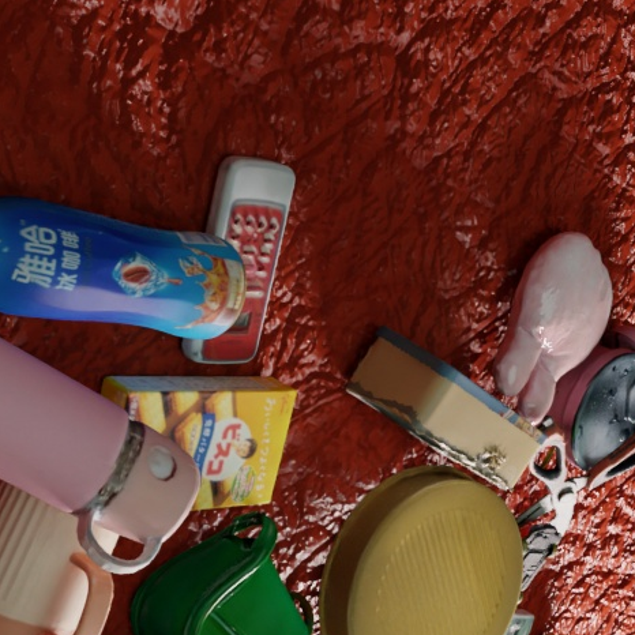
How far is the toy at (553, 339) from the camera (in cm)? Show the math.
Edges: (587, 236), (522, 416)
Physical size ≈ 16.0 cm
Size in the image = √((587 − 522)² + (416 − 236)²) = 191 px
Focal length ≈ 1250 px
Distance from the camera = focal length × physical size / size in the image = 1250 × 16.0 / 191 = 104.7 cm
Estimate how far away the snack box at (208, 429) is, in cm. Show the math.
Edges: (100, 392), (296, 392)
Physical size ≈ 13.0 cm
Size in the image = 296 − 100 = 196 px
Distance from the camera = focal length × physical size / size in the image = 1250 × 13.0 / 196 = 82.9 cm
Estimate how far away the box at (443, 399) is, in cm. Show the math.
Edges: (363, 355), (528, 464)
Physical size ≈ 15.2 cm
Size in the image = √((528 − 363)² + (464 − 355)²) = 198 px
Distance from the camera = focal length × physical size / size in the image = 1250 × 15.2 / 198 = 96.0 cm
